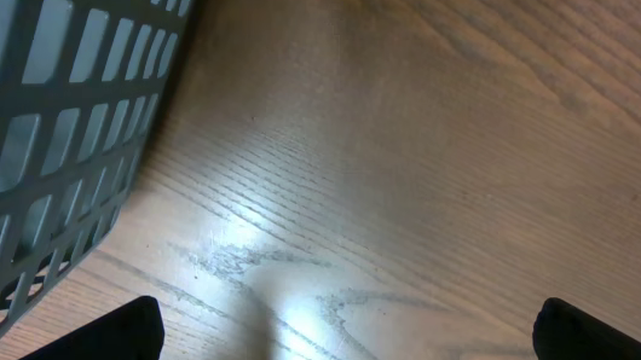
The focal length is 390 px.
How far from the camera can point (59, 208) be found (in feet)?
0.567

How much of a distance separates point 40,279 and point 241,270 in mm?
144

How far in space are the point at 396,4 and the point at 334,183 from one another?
0.134 meters

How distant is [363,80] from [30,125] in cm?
20.0

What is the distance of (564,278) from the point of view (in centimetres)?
30.9

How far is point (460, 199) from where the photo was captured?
0.297m

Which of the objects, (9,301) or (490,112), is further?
(490,112)

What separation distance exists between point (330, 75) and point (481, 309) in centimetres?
22.6

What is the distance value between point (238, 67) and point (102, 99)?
0.408 feet

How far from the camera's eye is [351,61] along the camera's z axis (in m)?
0.276

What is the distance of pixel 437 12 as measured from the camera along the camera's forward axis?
267 millimetres

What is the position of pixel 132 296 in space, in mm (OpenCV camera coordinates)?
(-150, 94, 323)

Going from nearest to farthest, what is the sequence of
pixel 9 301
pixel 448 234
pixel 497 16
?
pixel 9 301
pixel 497 16
pixel 448 234

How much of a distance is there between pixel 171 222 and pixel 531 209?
28.0 centimetres

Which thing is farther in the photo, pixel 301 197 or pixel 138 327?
pixel 301 197

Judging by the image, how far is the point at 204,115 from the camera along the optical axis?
288 millimetres

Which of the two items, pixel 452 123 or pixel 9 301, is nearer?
pixel 9 301

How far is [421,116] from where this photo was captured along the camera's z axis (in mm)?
284

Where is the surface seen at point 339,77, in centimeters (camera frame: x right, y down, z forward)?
(1.4, -7.3, 27.9)

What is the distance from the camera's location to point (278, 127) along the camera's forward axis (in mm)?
288

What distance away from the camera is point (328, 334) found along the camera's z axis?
0.326 metres

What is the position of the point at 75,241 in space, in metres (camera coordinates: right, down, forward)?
(-0.129, 0.032, 0.214)

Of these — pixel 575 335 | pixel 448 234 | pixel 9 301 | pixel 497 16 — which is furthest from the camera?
pixel 448 234
